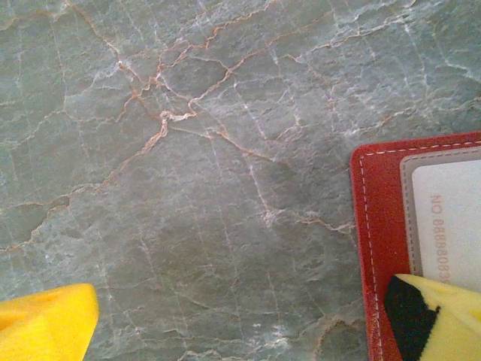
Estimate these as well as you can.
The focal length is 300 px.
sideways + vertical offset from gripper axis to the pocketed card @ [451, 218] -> Right: 63 mm and up: 24 mm.
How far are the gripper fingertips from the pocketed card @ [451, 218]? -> 68 mm.
